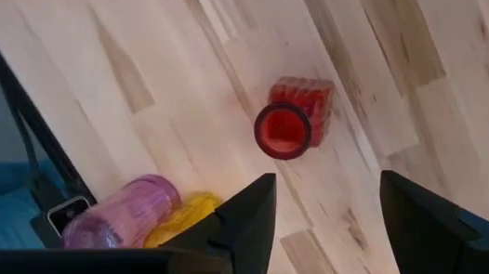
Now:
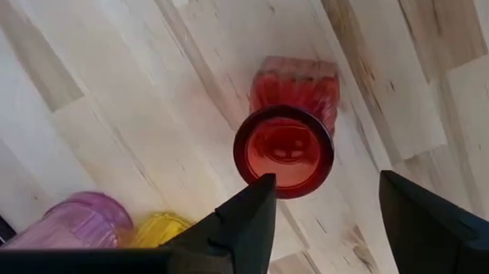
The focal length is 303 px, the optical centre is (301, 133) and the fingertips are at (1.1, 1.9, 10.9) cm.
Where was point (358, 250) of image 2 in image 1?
[352, 229]
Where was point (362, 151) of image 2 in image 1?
[353, 148]
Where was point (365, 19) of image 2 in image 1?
[353, 51]
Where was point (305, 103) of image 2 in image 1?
[301, 105]
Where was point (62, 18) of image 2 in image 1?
[146, 49]
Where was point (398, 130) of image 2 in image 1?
[380, 132]
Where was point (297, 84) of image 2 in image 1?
[298, 93]
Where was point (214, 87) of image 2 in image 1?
[244, 97]
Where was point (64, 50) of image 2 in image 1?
[145, 72]
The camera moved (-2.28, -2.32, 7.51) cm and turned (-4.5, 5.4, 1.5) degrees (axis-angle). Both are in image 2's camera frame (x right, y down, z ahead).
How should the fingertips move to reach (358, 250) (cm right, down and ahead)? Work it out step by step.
In image 1: (352, 229)
Lens distortion: small
Corrected for the turn = (352, 229) rotated by (4.5, -5.4, -1.5) degrees = (324, 202)
Disparity in y = 202 − 250 = -48 px
Pixels from centre = 202 − 133 = 69 px
Depth = (focal length × move down − pixels from centre × move ahead) ÷ disparity = (303 × (-2.32) − 69 × 7.51) ÷ (-48) = (-702.96 − 518.19) ÷ (-48) = -1221.15 ÷ (-48) = 25.4 cm
Right of the camera = (x − centre x) × depth ÷ focal length = (358 − 301) × 25.4 ÷ 303 = 4.8 cm
Down from the camera = (y − centre y) × depth ÷ focal length = (250 − 133) × 25.4 ÷ 303 = 9.8 cm
From the fingertips = (right, down, depth) − fingertips = (4.8, 9.8, 25.4) − (1.1, 1.9, 10.9) = (3.7, 7.9, 14.5) cm
Between the fingers? no
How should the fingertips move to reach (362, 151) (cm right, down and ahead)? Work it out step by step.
In image 1: (353, 148)
Lens distortion: small
Corrected for the turn = (353, 148) rotated by (4.5, -5.4, -1.5) degrees = (324, 123)
Disparity in x = 324 − 362 = -38 px
Pixels from centre = 324 − 301 = 23 px
Depth = (focal length × move right − pixels from centre × move ahead) ÷ disparity = (303 × (-2.28) − 23 × 7.51) ÷ (-38) = (-690.84 − 172.73) ÷ (-38) = -863.57 ÷ (-38) = 22.7 cm
Right of the camera = (x − centre x) × depth ÷ focal length = (362 − 301) × 22.7 ÷ 303 = 4.6 cm
Down from the camera = (y − centre y) × depth ÷ focal length = (151 − 133) × 22.7 ÷ 303 = 1.3 cm
From the fingertips = (right, down, depth) − fingertips = (4.6, 1.3, 22.7) − (1.1, 1.9, 10.9) = (3.5, -0.6, 11.8) cm
Between the fingers? no
